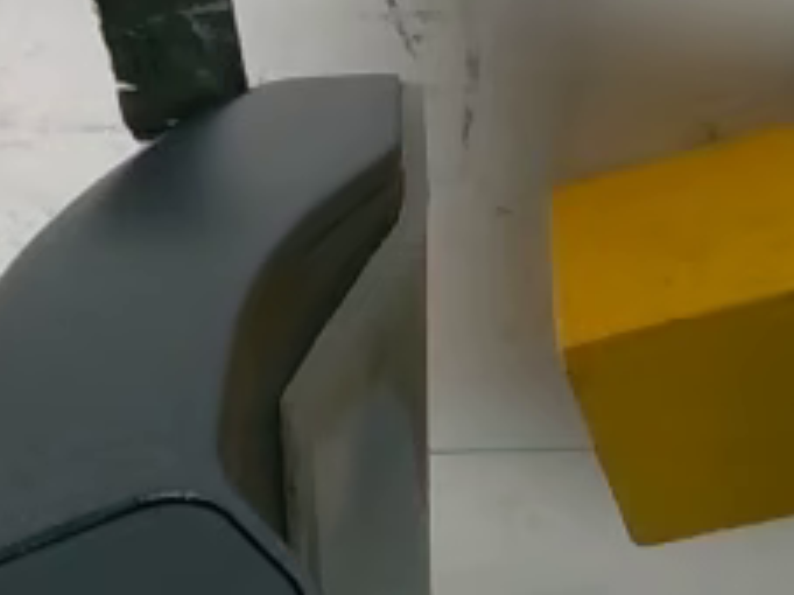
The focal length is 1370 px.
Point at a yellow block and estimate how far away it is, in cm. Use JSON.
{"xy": [715, 330], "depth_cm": 17.1}
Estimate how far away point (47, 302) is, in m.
0.092
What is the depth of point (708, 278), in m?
0.175
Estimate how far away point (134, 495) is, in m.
0.077
